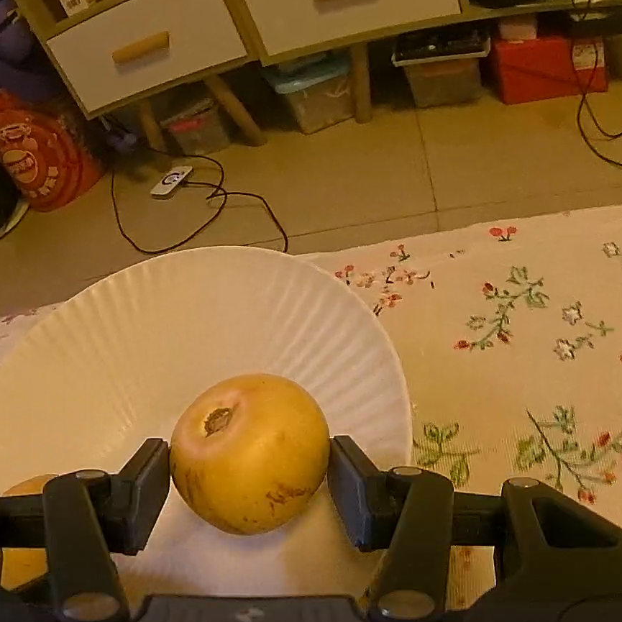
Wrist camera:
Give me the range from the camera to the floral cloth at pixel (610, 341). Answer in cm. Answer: 18 centimetres
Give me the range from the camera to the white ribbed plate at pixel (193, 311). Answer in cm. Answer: 25 centimetres
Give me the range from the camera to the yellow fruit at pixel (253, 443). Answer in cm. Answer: 13 centimetres
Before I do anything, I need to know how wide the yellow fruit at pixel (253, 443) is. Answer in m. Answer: 0.05 metres
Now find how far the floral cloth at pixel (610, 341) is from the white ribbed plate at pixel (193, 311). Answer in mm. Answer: 185 millimetres
